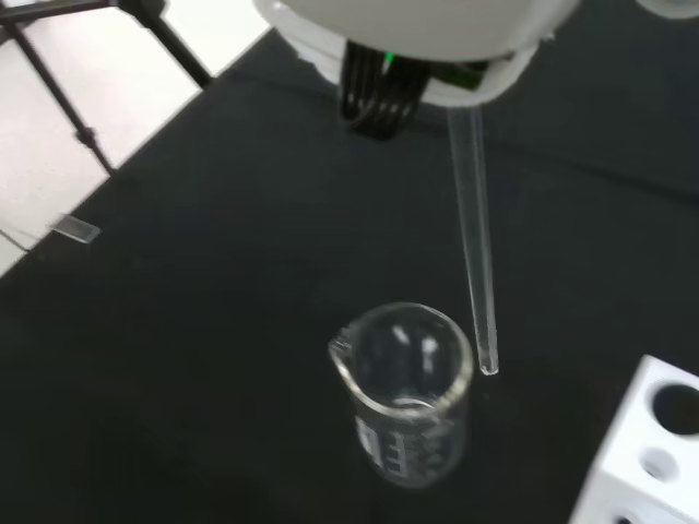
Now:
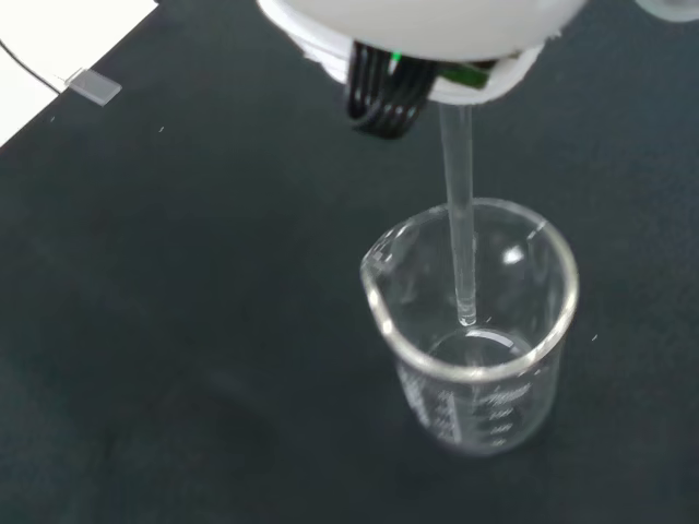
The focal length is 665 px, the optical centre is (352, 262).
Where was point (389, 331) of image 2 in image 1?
[355, 391]
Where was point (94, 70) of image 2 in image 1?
[74, 216]
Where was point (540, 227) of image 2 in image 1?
[446, 322]
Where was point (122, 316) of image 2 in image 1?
[124, 411]
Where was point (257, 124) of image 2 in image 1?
[220, 255]
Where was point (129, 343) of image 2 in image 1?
[133, 433]
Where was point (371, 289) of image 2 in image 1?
[339, 365]
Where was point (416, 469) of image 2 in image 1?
[371, 504]
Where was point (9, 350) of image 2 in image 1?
[27, 448]
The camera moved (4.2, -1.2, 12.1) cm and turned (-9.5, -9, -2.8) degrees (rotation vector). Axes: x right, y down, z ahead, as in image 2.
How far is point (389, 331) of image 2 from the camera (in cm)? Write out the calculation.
Match in image 1: (355, 391)
Lens distortion: small
Without the rotation = (355, 391) rotated by (9.5, 9, 2.8) degrees = (456, 282)
Disparity in x = 456 − 389 = 67 px
Pixels from centre = 456 − 352 = 104 px
Depth = (focal length × move right − pixels from centre × move ahead) ÷ disparity = (665 × 4.2 − 104 × 12.1) ÷ 67 = (2793 − 1258.4) ÷ 67 = 1534.6 ÷ 67 = 22.9 cm
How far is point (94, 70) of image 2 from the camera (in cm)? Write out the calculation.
Match in image 1: (74, 216)
Lens distortion: small
Without the rotation = (74, 216) rotated by (9.5, 9, 2.8) degrees = (190, 97)
Disparity in x = 190 − 94 = 96 px
Pixels from centre = 190 − 352 = -162 px
Depth = (focal length × move right − pixels from centre × move ahead) ÷ disparity = (665 × 4.2 − (-162) × 12.1) ÷ 96 = (2793 − (-1960.2)) ÷ 96 = 4753.2 ÷ 96 = 49.5 cm
